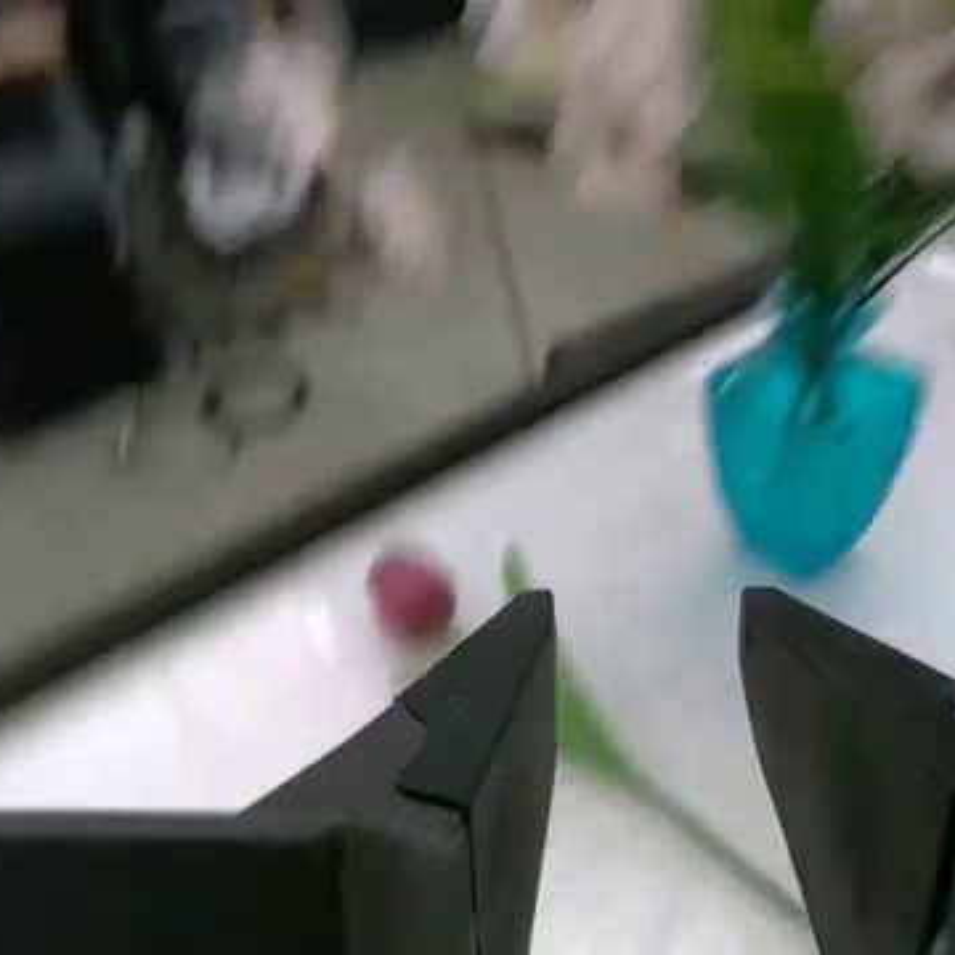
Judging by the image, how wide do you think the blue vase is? 9 cm
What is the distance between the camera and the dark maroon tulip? 37 cm
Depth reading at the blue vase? 35 cm
